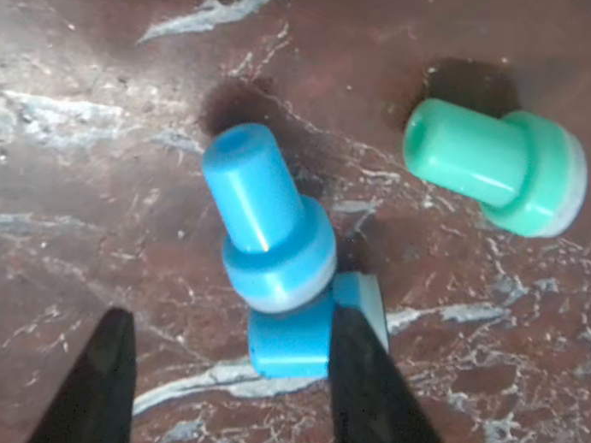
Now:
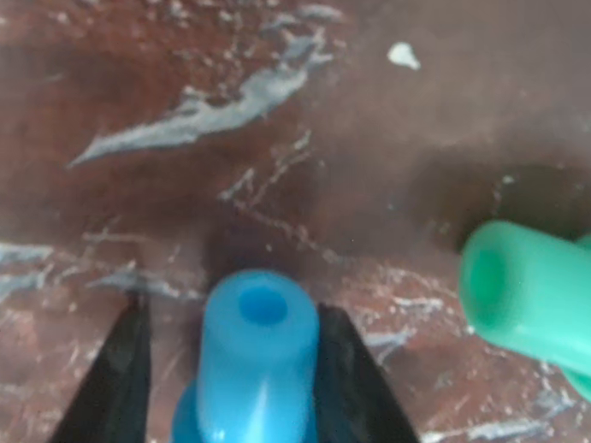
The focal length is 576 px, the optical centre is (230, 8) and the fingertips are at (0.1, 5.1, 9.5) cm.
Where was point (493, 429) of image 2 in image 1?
[462, 312]
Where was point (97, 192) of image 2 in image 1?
[152, 66]
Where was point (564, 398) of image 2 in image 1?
[517, 284]
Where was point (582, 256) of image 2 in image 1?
[484, 119]
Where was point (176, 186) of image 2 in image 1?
[202, 64]
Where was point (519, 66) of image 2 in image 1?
out of view
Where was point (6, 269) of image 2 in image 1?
[93, 123]
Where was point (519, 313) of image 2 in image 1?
[432, 149]
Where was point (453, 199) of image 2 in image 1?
[394, 84]
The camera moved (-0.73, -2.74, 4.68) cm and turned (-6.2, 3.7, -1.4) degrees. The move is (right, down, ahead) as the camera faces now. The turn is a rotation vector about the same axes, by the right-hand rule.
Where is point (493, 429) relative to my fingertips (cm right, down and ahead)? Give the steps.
In image 1: (462, 312)
Lens distortion: small
Without the rotation = (462, 312) rotated by (6.2, -3.7, 1.4) degrees = (404, 235)
Parallax in y = 235 − 429 = -194 px
Pixels from centre = 235 − 8 = 227 px
Depth = (focal length × move down − pixels from centre × move ahead) ÷ parallax = (576 × (-2.74) − 227 × 4.68) ÷ (-194) = (-1578.24 − 1062.36) ÷ (-194) = -2640.6 ÷ (-194) = 13.6 cm
Right of the camera ≈ 6.2 cm
Down from the camera ≈ 9.3 cm
From the fingertips = (right, down, depth) − fingertips = (6.2, 9.3, 13.6) − (0.1, 5.1, 9.5) = (6.1, 4.2, 4.1) cm
Is that point where the fingertips would close? no
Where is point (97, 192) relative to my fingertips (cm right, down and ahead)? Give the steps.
In image 1: (152, 66)
Lens distortion: small
Without the rotation = (152, 66) rotated by (6.2, -3.7, 1.4) degrees = (114, 1)
Parallax in y = 1 − 192 = -191 px
Pixels from centre = 1 − 8 = -7 px
Depth = (focal length × move down − pixels from centre × move ahead) ÷ parallax = (576 × (-2.74) − (-7) × 4.68) ÷ (-191) = (-1578.24 − (-32.76)) ÷ (-191) = -1545.48 ÷ (-191) = 8.1 cm
Right of the camera ≈ -1.9 cm
Down from the camera ≈ 2.4 cm
From the fingertips = (right, down, depth) − fingertips = (-1.9, 2.4, 8.1) − (0.1, 5.1, 9.5) = (-2.0, -2.7, -1.4) cm
Is that point where the fingertips would close? no
